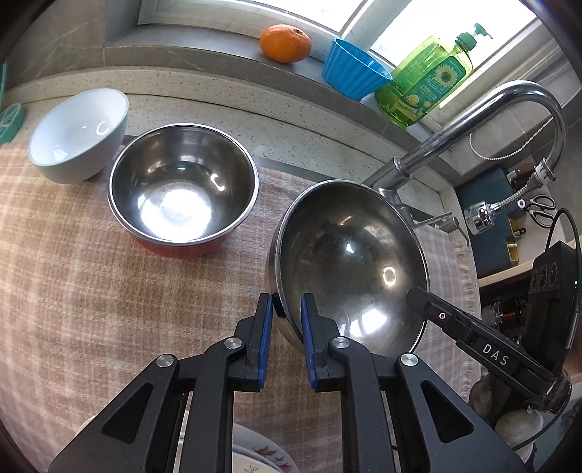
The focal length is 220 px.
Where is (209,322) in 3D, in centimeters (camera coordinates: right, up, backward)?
(-6.0, -6.4, -16.0)

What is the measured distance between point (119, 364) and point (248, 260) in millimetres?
145

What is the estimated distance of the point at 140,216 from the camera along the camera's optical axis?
150 mm

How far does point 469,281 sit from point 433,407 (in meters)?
0.507

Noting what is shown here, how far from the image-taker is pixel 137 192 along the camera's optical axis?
14.6 centimetres

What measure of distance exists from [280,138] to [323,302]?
251mm

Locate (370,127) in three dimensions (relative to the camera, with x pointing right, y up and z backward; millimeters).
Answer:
(149, 203, -341)

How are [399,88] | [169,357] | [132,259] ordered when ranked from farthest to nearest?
[399,88]
[132,259]
[169,357]

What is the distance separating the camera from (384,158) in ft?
1.312

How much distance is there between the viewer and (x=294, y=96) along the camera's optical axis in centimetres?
29.0

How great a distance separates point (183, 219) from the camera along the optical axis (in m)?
0.173

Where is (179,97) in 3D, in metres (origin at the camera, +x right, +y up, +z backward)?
(-0.163, 0.218, -0.258)

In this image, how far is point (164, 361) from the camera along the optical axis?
0.063 metres

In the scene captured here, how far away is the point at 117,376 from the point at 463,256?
632mm

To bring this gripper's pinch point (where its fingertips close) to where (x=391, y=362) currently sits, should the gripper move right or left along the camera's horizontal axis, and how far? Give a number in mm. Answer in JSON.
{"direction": "right", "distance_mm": 40}

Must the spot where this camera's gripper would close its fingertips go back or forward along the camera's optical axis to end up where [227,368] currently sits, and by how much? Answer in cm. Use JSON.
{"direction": "back", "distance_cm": 6.5}

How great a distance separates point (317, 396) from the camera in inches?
6.90

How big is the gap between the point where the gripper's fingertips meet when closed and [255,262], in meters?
0.073

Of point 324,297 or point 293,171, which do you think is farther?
point 293,171

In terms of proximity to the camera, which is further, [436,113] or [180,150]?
[436,113]

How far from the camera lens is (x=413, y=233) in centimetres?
18.3

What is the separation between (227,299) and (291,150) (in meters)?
0.235

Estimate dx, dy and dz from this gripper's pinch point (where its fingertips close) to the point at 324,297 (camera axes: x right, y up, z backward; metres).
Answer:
(0.030, -0.009, -0.039)

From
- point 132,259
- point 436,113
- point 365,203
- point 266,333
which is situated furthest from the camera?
point 436,113

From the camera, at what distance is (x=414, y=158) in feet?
0.706

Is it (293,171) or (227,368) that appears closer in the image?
(227,368)

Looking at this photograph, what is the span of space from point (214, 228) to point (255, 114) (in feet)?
0.757
